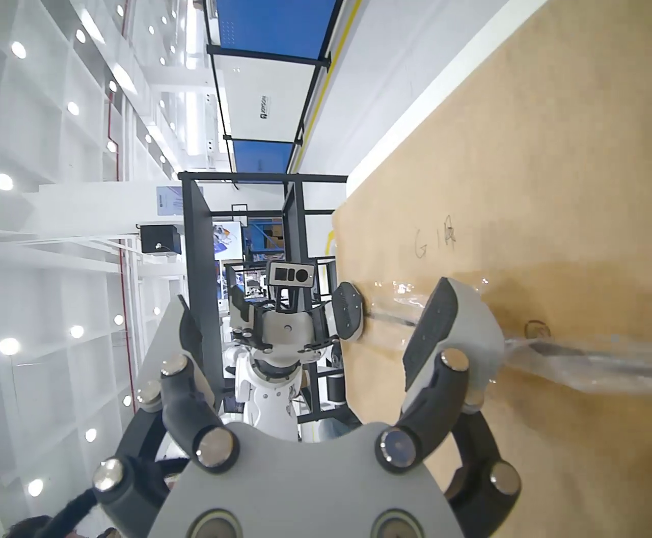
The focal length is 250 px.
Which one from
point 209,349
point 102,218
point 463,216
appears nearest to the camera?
point 463,216

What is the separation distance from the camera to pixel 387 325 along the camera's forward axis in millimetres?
196

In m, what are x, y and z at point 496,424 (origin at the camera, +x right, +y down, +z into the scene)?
(0.079, 0.070, 0.104)

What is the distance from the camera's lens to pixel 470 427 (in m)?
0.075

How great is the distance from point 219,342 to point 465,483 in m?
0.943

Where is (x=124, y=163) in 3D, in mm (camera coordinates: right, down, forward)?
(-3191, -1693, 3851)

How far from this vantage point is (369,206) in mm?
211

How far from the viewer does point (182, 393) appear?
7.1cm

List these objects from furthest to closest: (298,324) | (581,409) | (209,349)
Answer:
(209,349)
(298,324)
(581,409)

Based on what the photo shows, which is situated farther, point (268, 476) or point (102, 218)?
point (102, 218)

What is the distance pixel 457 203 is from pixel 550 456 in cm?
10.8

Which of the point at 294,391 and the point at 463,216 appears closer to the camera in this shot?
the point at 463,216

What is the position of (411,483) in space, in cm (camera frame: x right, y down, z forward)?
(1.9, 4.5, 5.0)

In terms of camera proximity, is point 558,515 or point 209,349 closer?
point 558,515

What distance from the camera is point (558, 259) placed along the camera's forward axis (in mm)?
77

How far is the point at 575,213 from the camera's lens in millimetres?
71

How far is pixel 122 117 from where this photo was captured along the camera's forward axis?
3.865 metres

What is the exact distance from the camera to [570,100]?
6.8cm

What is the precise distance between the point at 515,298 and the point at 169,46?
6767 mm

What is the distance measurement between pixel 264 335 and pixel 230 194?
4189 millimetres

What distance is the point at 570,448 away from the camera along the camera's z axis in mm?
75

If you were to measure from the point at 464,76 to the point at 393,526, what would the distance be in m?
0.414

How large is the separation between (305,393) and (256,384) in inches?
20.59
